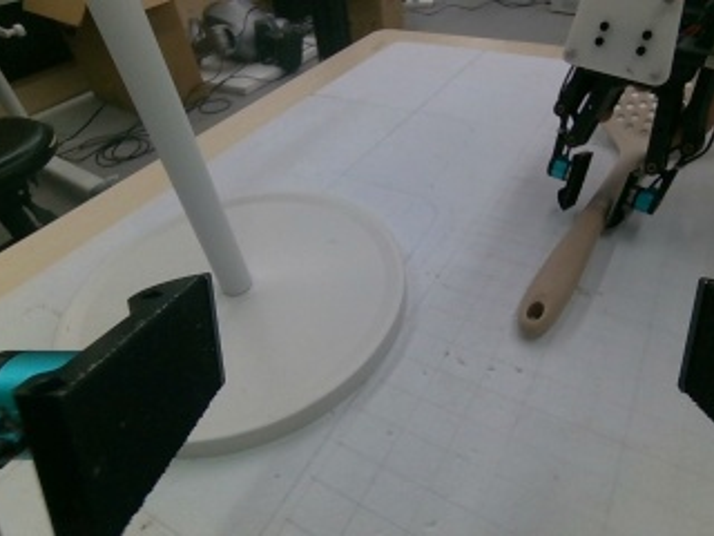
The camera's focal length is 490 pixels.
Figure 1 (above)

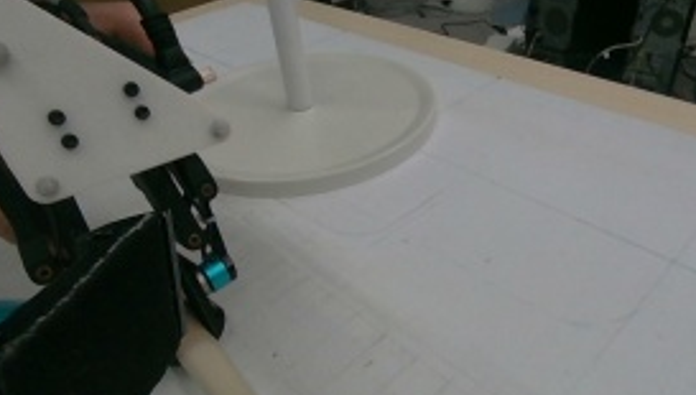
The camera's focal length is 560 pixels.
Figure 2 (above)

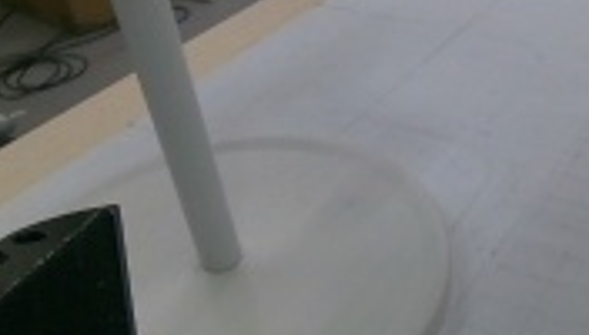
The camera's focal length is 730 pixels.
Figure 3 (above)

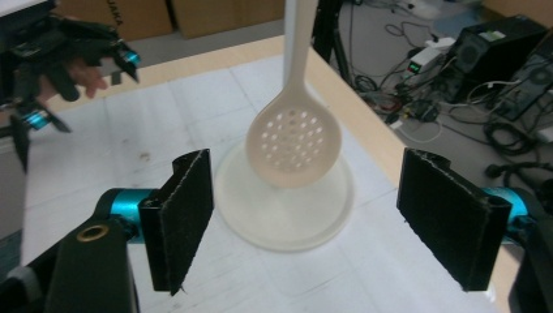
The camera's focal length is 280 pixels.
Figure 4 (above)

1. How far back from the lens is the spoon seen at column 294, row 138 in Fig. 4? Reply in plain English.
The depth at the spoon seen at column 294, row 138 in Fig. 4 is 31 centimetres.
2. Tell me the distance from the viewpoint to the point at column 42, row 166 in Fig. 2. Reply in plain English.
The image puts the point at column 42, row 166 in Fig. 2 at a depth of 16 centimetres.
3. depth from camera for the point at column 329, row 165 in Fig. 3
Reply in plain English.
From where the picture was taken, the point at column 329, row 165 in Fig. 3 is about 39 centimetres away.
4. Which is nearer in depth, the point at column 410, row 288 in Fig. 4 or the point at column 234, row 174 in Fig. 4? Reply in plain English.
Measured from the camera, the closer of the point at column 410, row 288 in Fig. 4 and the point at column 234, row 174 in Fig. 4 is the point at column 410, row 288 in Fig. 4.
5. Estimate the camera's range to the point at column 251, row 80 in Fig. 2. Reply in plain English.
The camera is separated from the point at column 251, row 80 in Fig. 2 by 48 centimetres.
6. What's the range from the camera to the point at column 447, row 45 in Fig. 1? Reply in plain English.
Relative to the camera, the point at column 447, row 45 in Fig. 1 sits at a depth of 65 centimetres.
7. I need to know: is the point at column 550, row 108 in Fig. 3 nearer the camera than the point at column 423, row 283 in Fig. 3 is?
No.
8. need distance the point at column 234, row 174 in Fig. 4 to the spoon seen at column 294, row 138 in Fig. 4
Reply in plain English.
From the point at column 234, row 174 in Fig. 4 to the spoon seen at column 294, row 138 in Fig. 4 it is 15 centimetres.
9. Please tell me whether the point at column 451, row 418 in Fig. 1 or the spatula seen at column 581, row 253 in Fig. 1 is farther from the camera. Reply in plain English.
Depth comparison of the point at column 451, row 418 in Fig. 1 and the spatula seen at column 581, row 253 in Fig. 1: the farther is the spatula seen at column 581, row 253 in Fig. 1.
